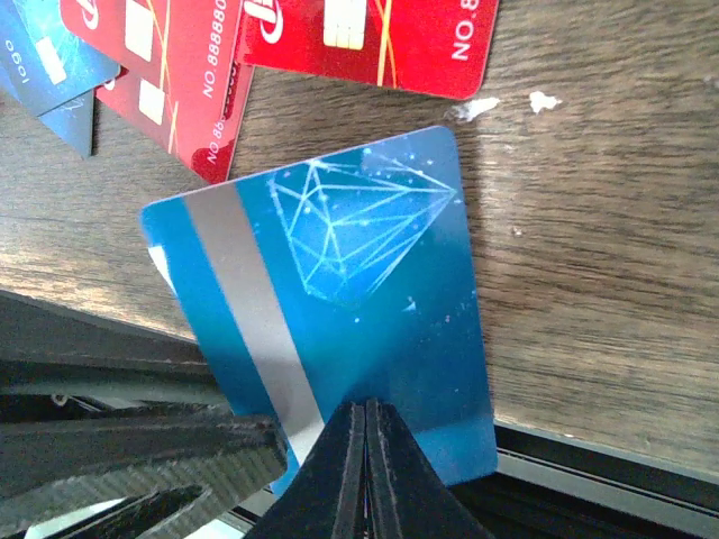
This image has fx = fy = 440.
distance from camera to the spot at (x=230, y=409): 3.8 inches.
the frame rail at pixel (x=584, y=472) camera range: 4.4 inches.
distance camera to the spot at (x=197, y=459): 3.0 inches.
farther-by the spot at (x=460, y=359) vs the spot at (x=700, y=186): 1.1 inches.
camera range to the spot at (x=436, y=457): 4.1 inches.
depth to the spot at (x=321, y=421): 3.7 inches.
